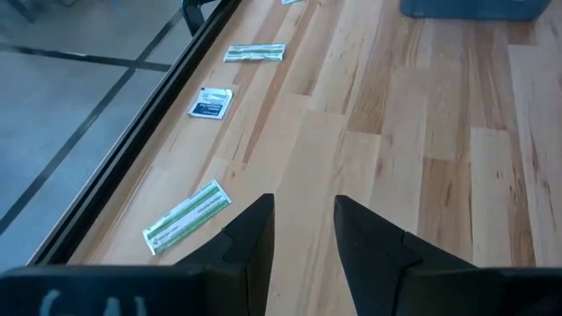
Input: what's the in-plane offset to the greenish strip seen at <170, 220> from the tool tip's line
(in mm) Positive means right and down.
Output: (-128, +104)
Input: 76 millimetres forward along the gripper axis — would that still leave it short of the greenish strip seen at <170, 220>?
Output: yes
